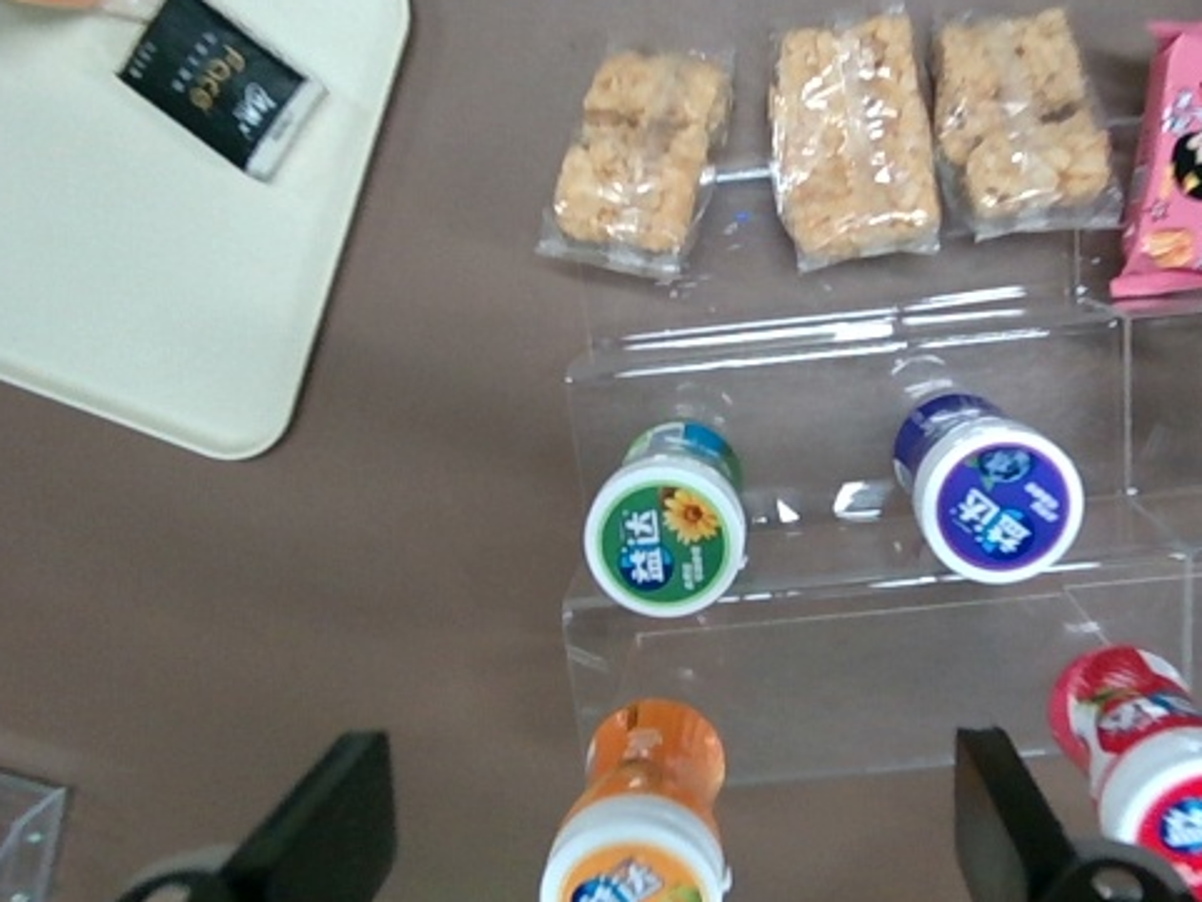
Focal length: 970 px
the black packet at 228,88_width	51mm
